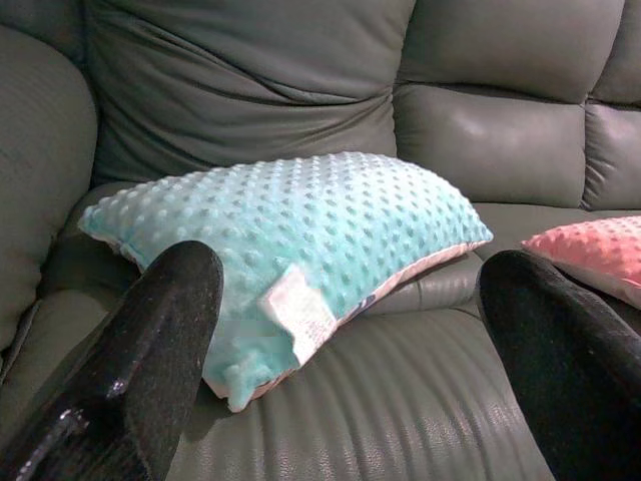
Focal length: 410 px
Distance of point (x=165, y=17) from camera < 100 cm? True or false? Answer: true
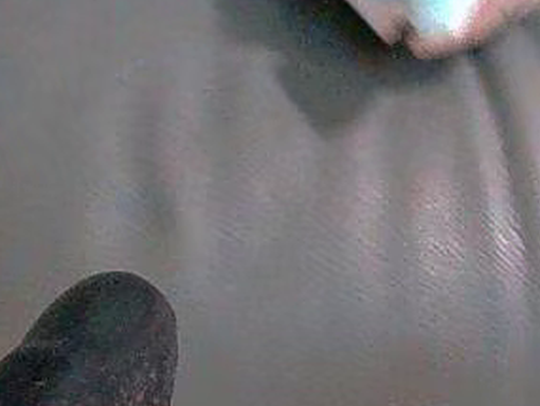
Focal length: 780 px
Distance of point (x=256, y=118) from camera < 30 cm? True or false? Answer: true
